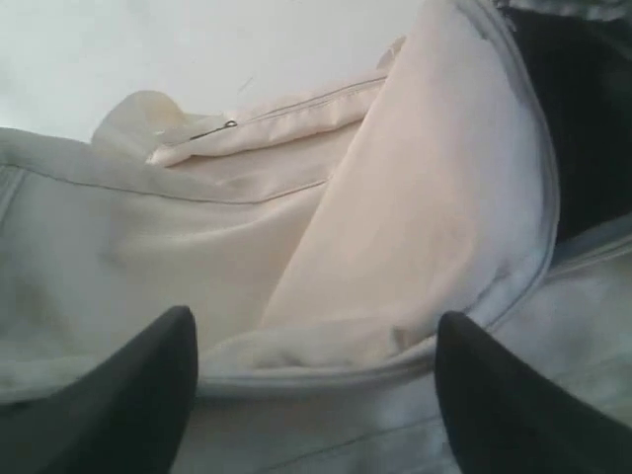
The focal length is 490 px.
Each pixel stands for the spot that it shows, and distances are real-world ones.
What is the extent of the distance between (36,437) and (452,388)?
79mm

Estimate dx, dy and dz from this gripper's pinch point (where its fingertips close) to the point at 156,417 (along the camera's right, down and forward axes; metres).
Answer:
(-0.030, 0.006, -0.027)

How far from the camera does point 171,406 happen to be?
10.1 centimetres

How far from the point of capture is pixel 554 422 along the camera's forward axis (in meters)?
0.07

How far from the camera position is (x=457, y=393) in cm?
10.4

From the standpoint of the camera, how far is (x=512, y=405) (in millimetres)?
80

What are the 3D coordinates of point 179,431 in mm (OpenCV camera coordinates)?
(-30, 47, 107)

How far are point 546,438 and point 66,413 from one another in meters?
0.07

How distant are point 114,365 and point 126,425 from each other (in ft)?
0.04

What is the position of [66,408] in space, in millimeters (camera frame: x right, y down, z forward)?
(-38, 29, 75)

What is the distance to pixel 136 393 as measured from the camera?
84 millimetres

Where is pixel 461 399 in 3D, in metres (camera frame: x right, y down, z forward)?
(0.031, 0.038, 0.102)

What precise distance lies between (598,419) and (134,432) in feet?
0.24

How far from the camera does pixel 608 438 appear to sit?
0.07 metres

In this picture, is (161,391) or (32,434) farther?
(161,391)

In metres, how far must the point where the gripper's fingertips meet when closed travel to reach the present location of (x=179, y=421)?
0.03

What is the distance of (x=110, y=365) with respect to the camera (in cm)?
8.9

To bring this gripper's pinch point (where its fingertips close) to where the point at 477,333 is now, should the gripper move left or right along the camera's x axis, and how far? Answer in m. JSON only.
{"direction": "right", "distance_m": 0.035}

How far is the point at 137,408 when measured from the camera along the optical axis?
84 mm

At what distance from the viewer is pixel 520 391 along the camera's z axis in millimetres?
82

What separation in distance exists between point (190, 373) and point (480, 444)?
0.209ft
